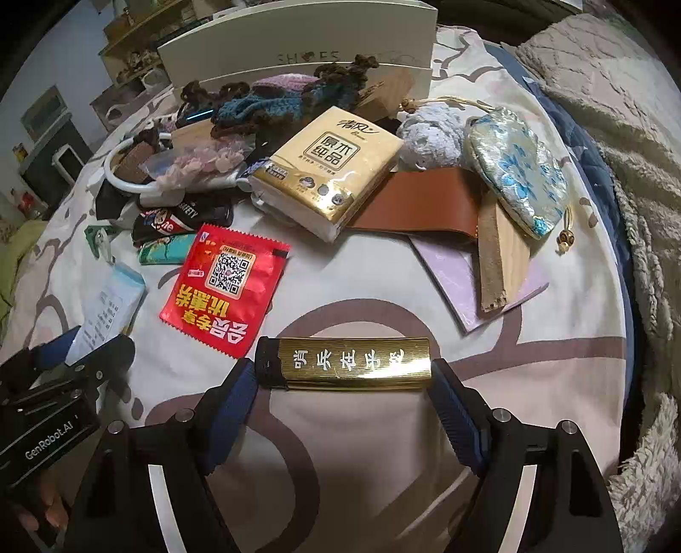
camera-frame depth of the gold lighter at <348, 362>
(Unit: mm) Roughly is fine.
108 mm.
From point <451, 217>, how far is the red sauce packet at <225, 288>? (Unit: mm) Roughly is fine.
123 mm.
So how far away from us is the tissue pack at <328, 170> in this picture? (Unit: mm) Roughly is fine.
119 mm.
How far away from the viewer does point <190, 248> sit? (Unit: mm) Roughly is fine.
142 mm.
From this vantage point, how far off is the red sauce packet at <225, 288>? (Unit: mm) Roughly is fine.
130 mm.
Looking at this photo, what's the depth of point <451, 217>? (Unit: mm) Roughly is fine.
122 mm.
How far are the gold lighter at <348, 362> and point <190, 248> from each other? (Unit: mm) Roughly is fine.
117 mm.
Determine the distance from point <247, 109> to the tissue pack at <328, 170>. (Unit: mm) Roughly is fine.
80 mm.
